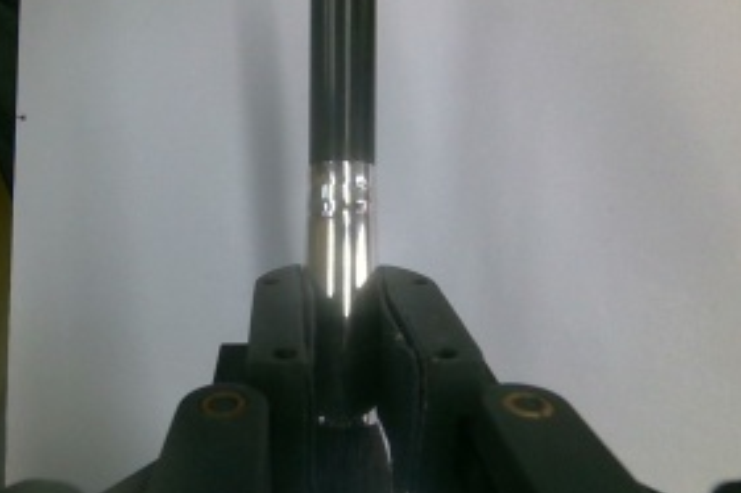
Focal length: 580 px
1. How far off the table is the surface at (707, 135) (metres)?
Measured up from the table, the surface at (707, 135) is at 0.000 metres.
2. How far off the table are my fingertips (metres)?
To bring its tips level with the table, the hand must descend 0.054 metres.
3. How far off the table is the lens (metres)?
The camera is 0.166 metres above the table.
